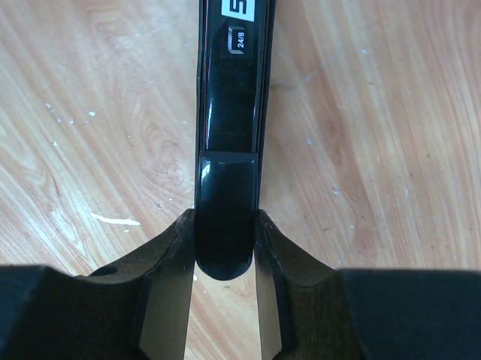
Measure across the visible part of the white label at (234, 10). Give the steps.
True span ≈ 1.3 cm
Opposite edges: (222, 10), (254, 10)
Apparent span = 254 − 222 = 32 px
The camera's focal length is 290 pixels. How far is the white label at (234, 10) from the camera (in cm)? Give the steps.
Depth = focal length × true span ÷ apparent span = 290 × 1.3 ÷ 32 = 11.8 cm
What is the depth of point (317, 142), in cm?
17.7
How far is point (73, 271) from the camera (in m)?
0.220
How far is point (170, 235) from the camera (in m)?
0.106
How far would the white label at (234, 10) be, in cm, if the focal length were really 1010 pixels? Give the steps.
Depth = focal length × true span ÷ apparent span = 1010 × 1.3 ÷ 32 = 41.0 cm
